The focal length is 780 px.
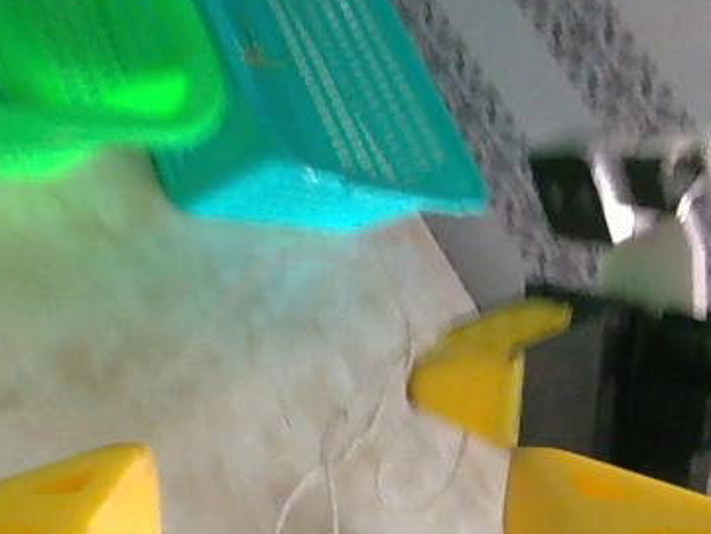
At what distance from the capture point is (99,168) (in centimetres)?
42.8

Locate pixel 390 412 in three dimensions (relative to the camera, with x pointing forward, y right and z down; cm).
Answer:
(53.5, 2.3, 9.8)

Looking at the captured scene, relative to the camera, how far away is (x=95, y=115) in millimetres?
297

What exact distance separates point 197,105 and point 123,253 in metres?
0.098

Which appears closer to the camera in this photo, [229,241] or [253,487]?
[253,487]

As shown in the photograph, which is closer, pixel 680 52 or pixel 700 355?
pixel 700 355

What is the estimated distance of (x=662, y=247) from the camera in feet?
0.956

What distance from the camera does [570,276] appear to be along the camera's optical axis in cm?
76.7

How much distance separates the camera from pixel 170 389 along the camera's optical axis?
39.2 cm

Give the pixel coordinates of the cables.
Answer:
(337, 519)

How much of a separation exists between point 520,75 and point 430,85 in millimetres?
176

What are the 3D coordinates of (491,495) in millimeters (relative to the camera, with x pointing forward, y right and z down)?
(580, 98, 164)

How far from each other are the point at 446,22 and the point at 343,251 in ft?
1.015

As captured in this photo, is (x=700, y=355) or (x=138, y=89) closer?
(x=700, y=355)

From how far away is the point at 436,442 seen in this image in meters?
0.560

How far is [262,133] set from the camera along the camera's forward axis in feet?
1.238

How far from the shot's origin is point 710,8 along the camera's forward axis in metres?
0.663

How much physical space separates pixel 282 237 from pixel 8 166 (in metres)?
0.226
